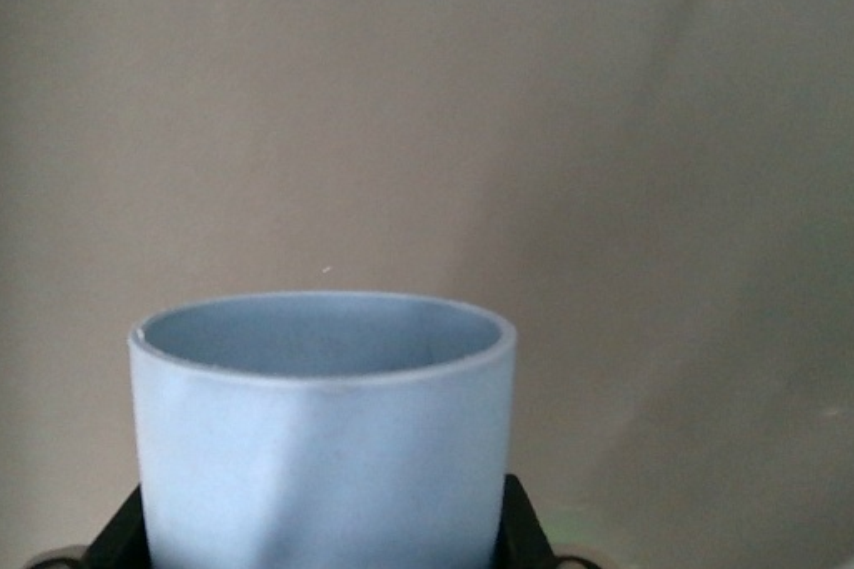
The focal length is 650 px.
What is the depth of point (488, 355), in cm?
11.2
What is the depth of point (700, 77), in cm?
46.9
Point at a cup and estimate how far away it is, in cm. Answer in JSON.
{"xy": [320, 428], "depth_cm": 9.8}
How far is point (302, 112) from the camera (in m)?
0.51
